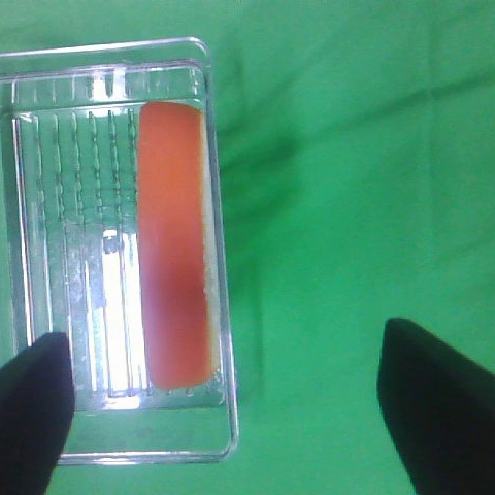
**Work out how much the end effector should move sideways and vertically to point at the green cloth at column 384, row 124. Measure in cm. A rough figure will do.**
right by 10, then up by 2

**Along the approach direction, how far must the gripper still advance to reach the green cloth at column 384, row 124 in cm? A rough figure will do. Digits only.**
18

